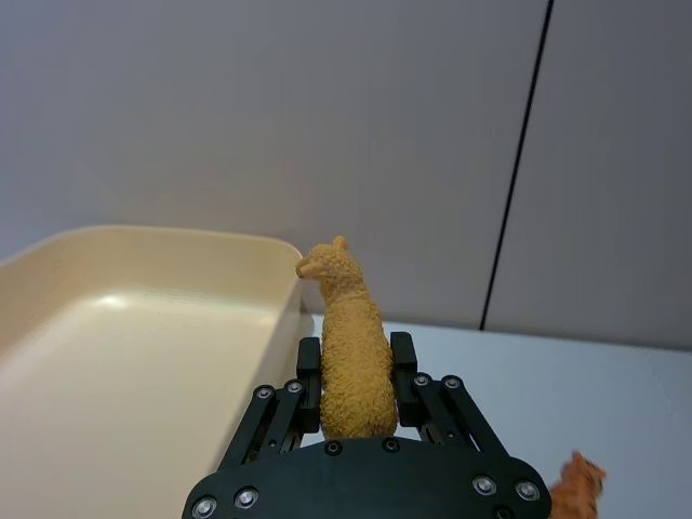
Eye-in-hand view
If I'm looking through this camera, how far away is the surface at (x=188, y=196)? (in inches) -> 15.8 inches
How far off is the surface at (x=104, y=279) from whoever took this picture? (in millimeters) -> 434 millimeters
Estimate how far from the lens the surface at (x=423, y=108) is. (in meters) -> 0.334 meters
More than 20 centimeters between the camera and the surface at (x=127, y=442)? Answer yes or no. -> yes
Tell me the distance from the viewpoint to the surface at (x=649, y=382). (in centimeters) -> 36.9 centimeters
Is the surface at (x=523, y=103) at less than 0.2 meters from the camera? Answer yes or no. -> no
